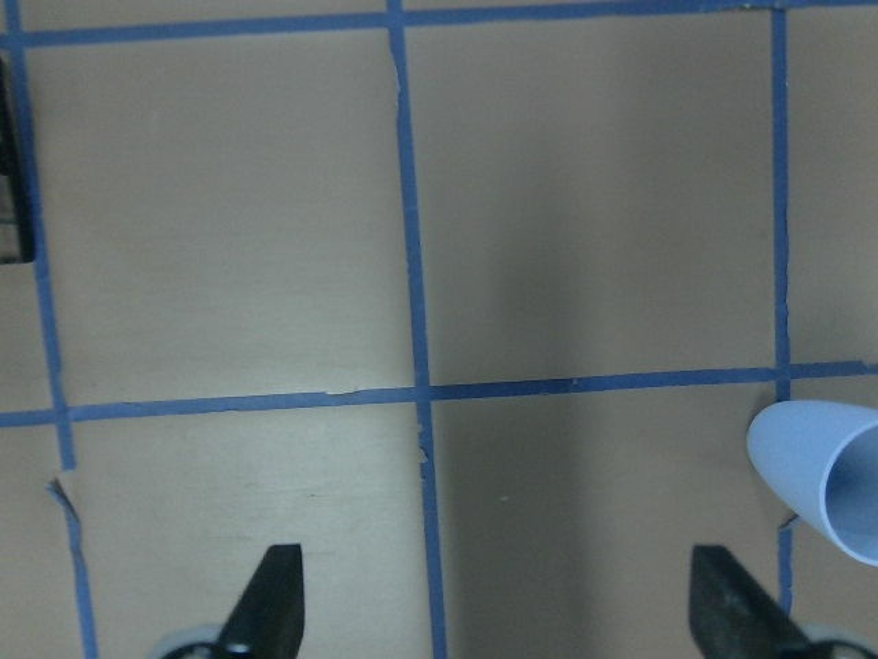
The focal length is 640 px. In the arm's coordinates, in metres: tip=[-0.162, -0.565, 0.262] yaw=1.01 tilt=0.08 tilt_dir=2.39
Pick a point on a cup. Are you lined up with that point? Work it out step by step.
Cup: pixel (812, 449)
Spot straight below the gripper: (458, 405)
Error right in the image ~ 0.188 m
Error up in the image ~ -0.015 m
Image right, in the arm's axes = (cos(yaw), sin(yaw)) = (cos(1.01), sin(1.01)) = (0.532, 0.847)
Image up, in the arm's axes = (-sin(yaw), cos(yaw)) = (-0.847, 0.532)
Move = error right * image right + error up * image up = 0.188 * (0.532, 0.847) + (-0.015) * (-0.847, 0.532) = (0.113, 0.151) m
Goal = tip + move = (-0.162, -0.565) + (0.113, 0.151) = (-0.049, -0.414) m
Distance to move = sqrt(0.113**2 + 0.151**2) = 0.189 m
Lined up (within 0.02 m)? 0.189 >= 0.02, so no
